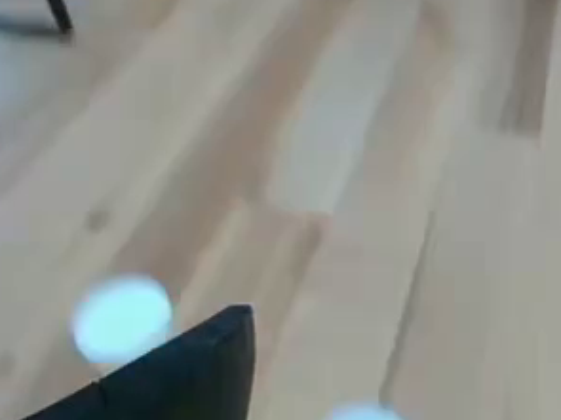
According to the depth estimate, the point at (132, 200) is 29.9 cm from the camera.
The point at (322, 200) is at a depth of 28.5 cm.
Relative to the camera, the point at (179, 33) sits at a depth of 39.7 cm.
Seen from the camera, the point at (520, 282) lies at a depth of 24.2 cm.
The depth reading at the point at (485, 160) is 29.3 cm.
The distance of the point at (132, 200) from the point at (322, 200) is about 8.9 cm.
